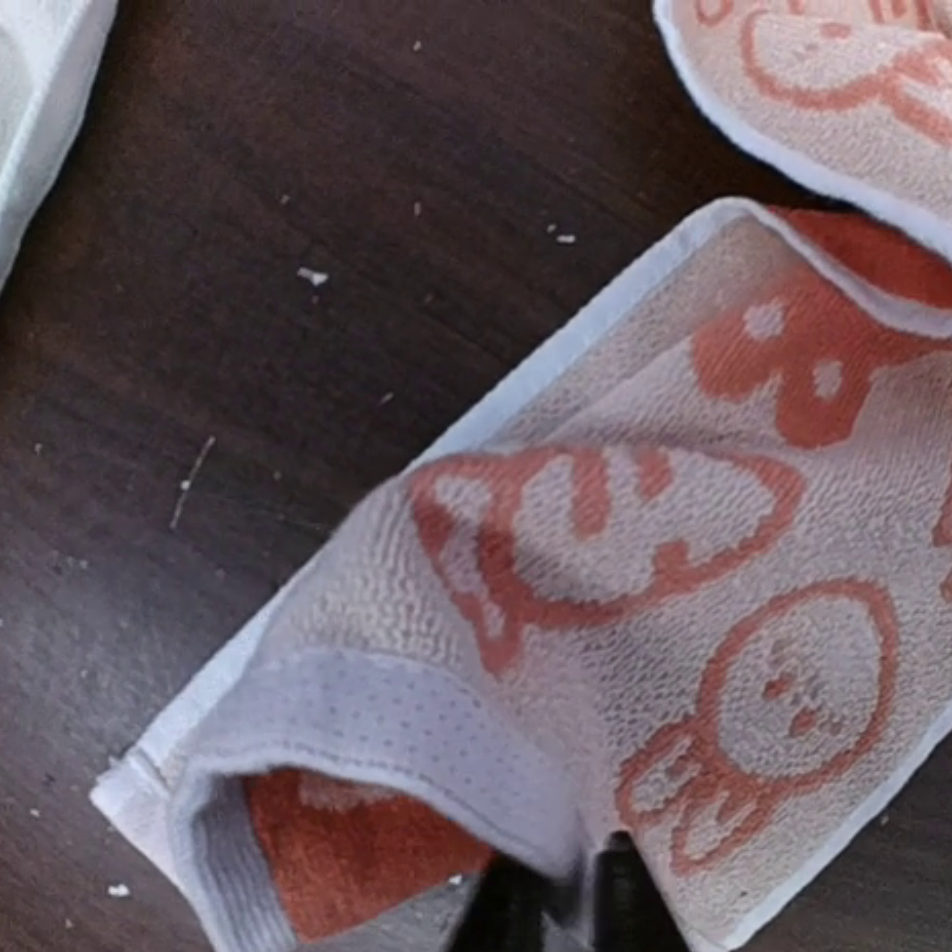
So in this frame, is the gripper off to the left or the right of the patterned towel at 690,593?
left
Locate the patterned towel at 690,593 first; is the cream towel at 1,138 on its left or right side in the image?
left
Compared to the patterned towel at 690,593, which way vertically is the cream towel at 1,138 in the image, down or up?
up
